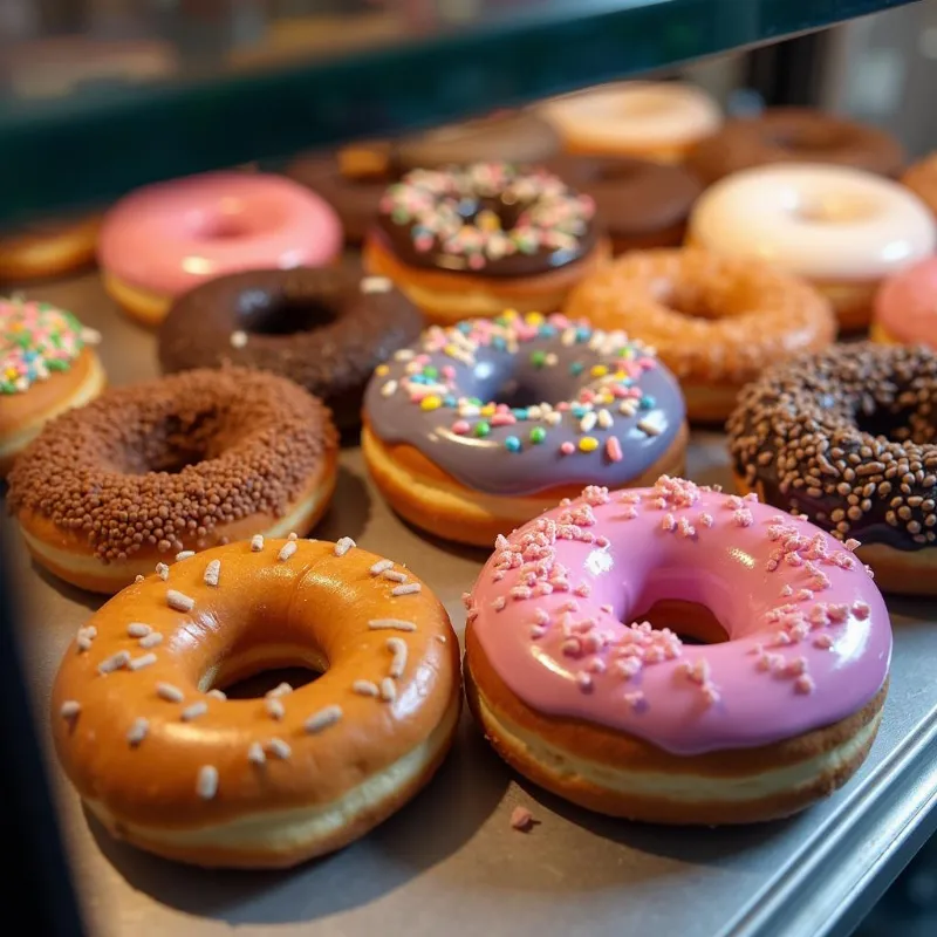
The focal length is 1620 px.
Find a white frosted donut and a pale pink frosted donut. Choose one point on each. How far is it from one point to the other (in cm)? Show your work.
White frosted donut: pixel (635, 118), depth ≈ 72.8 cm
Pale pink frosted donut: pixel (216, 231), depth ≈ 62.8 cm
Gap across the image ≈ 18.5 cm
Depth gap = 72.8 - 62.8 = 10.0 cm
Distance = √(gap across the image² + depth gap²) = √(18.5² + 10.0²) = 21.0 cm
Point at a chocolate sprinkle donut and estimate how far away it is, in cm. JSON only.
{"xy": [173, 459], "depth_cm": 49.0}
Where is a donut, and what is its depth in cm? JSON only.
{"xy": [662, 684], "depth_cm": 38.6}
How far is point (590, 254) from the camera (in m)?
0.593
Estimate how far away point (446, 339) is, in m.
0.512
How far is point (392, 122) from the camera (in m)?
0.306
